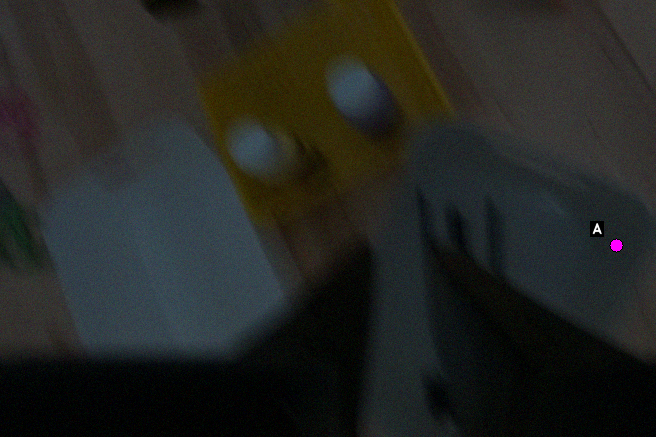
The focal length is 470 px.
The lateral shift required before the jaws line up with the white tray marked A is 14 cm right.
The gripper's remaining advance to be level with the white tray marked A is 15 cm.
